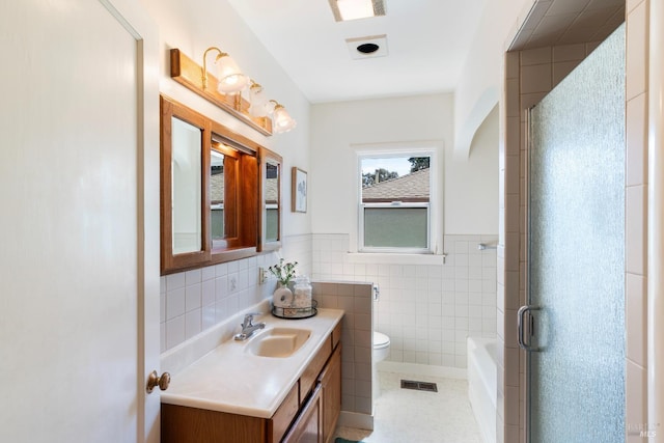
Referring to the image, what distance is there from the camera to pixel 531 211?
1306mm

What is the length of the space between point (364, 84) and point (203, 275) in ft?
6.84

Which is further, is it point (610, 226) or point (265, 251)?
point (265, 251)

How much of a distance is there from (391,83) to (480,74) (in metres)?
1.03

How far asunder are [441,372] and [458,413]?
0.59 meters

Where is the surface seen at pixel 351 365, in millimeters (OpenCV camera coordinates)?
(128, 965, 2188)

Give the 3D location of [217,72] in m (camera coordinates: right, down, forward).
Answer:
(-0.55, -0.72, 1.57)

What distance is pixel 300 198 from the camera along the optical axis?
9.32 feet

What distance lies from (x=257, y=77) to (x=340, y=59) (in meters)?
0.64

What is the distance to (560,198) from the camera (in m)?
1.09

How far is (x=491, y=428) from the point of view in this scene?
75.7 inches

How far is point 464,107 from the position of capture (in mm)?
2424

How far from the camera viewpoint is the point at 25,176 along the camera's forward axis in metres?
0.59

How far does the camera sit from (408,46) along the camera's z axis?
2.18 metres

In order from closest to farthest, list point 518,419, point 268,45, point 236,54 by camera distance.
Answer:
point 518,419
point 236,54
point 268,45

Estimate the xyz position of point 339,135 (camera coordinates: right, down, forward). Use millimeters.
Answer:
(76, -836, 3174)

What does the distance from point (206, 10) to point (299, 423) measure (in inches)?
75.3

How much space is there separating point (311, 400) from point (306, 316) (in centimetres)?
59

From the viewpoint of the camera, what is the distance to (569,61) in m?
1.28

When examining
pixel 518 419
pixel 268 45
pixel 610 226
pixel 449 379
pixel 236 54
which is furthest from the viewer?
pixel 449 379

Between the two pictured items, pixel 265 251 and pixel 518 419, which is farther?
pixel 265 251

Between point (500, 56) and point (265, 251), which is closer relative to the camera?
point (500, 56)

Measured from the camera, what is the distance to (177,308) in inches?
53.7
